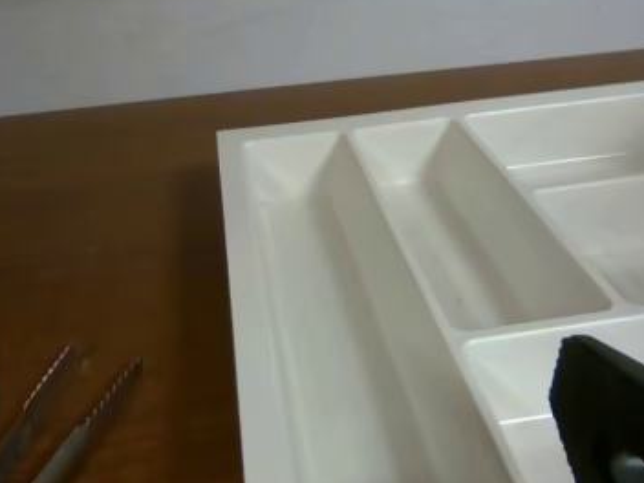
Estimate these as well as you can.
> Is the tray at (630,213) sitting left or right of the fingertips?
Right.
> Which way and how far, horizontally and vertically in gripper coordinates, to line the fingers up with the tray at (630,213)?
0.218 m to the right / 0.117 m down.
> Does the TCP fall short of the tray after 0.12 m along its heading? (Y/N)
Y.
